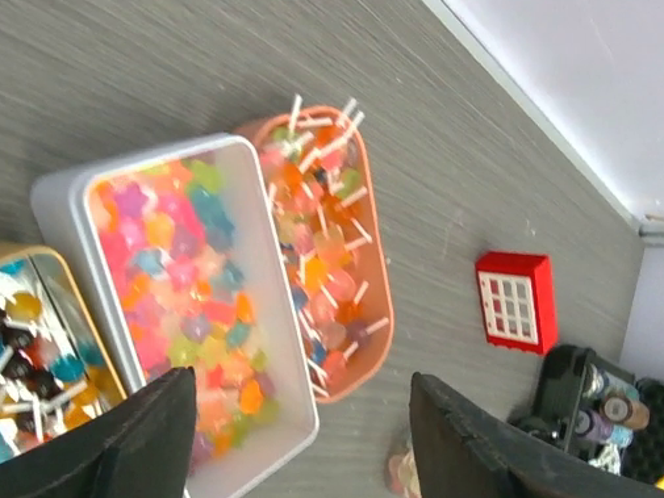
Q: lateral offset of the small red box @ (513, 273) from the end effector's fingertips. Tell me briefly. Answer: Looks like 197 mm to the right.
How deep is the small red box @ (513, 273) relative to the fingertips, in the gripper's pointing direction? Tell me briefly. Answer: Approximately 293 mm.
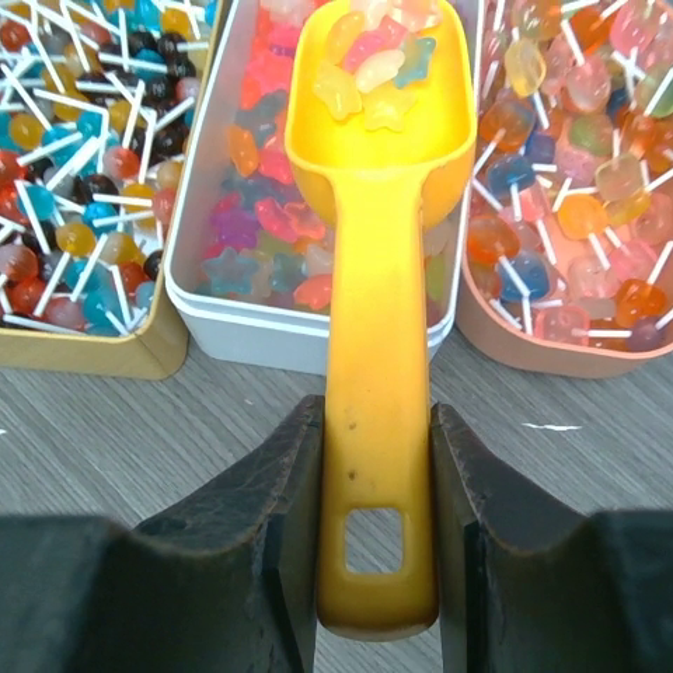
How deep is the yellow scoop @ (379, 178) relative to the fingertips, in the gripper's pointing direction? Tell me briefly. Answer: Approximately 53 mm.
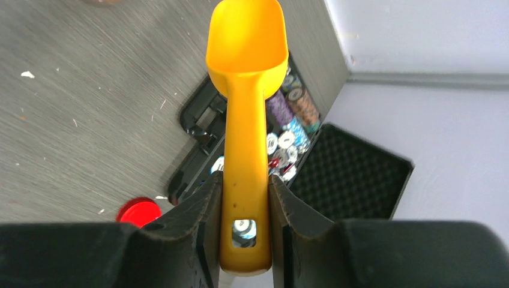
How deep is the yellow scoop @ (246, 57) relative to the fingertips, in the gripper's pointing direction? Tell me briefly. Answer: Approximately 72 mm.
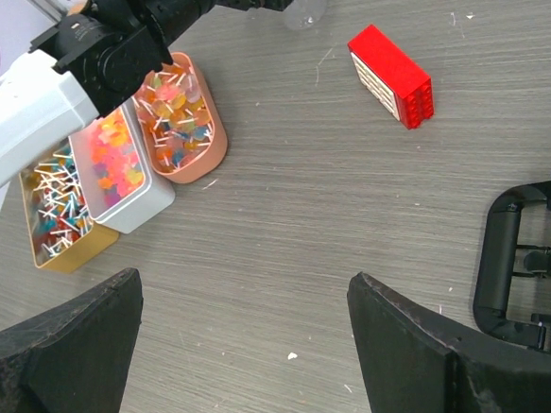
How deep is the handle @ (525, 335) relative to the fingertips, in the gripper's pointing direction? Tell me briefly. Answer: Approximately 60 mm.
